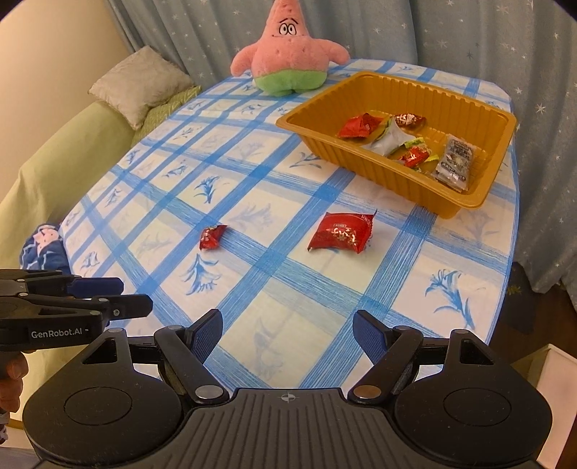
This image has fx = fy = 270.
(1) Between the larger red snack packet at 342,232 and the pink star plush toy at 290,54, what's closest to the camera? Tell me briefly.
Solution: The larger red snack packet is in front.
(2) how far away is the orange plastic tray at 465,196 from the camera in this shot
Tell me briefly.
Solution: About 19.3 centimetres from the camera.
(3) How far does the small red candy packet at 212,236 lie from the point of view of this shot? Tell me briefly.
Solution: I'd say 30.9 centimetres.
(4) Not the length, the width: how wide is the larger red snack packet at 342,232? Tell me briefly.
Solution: That'd be about 3.7 centimetres.
